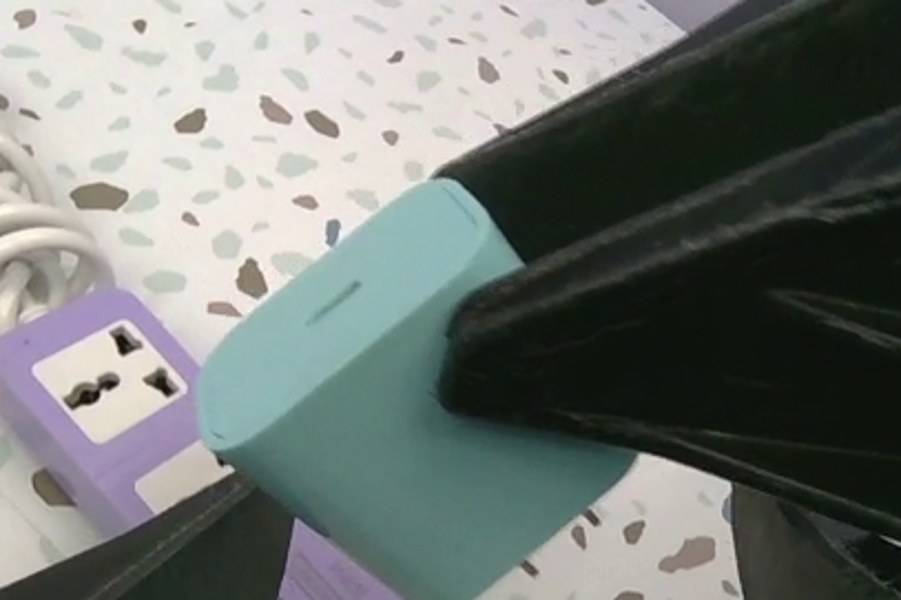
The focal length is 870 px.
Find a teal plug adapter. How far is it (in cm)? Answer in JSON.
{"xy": [317, 404], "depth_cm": 9.4}
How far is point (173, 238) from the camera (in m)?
0.354
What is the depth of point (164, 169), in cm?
37.3
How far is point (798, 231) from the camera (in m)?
0.084
